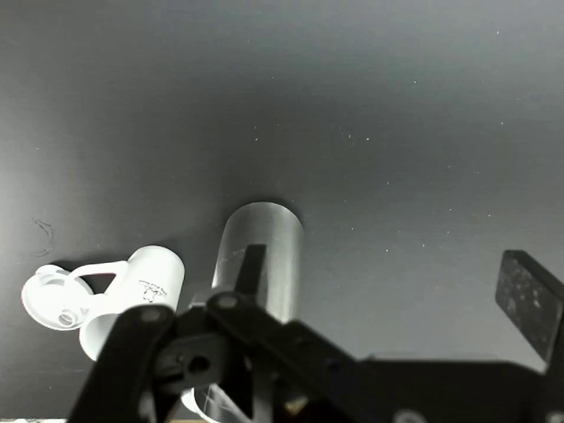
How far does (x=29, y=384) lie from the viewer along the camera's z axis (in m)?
0.67

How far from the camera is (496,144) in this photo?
467 millimetres

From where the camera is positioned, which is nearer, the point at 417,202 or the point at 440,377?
the point at 440,377

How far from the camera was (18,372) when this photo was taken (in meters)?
0.66

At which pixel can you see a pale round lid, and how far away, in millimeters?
(52,299), 568 millimeters

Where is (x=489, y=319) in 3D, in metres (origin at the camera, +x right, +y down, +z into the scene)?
(0.292, 0.152, 0.593)

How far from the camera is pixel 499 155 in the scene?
0.47 metres

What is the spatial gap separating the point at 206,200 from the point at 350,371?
1.447 ft

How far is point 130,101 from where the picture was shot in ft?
1.49

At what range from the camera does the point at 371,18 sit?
0.41m

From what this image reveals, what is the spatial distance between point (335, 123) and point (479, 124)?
0.16 metres

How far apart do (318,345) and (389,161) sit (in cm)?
41.4

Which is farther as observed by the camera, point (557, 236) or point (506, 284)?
point (557, 236)

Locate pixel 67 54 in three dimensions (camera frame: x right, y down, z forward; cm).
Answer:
(-20.8, -15.3, 43.2)

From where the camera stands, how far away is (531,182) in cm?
48.8

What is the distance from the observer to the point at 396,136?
1.526 feet

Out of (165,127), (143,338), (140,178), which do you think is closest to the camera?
(143,338)
